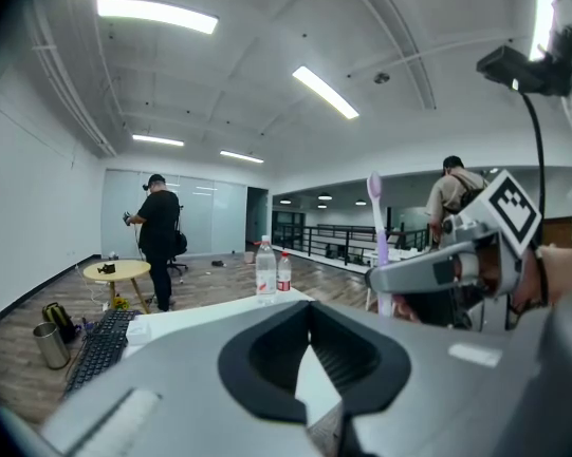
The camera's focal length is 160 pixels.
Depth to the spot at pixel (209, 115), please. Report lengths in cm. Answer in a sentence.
I'd estimate 330 cm.
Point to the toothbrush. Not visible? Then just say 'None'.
(382, 242)
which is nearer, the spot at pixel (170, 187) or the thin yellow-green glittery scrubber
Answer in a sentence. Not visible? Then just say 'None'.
None
